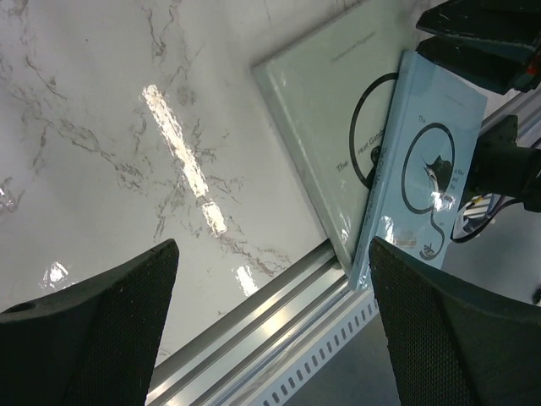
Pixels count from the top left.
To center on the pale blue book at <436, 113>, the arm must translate right.
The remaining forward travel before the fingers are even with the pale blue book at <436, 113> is 7.1 in.
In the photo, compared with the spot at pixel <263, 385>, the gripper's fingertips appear higher.
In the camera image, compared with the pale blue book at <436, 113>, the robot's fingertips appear lower.
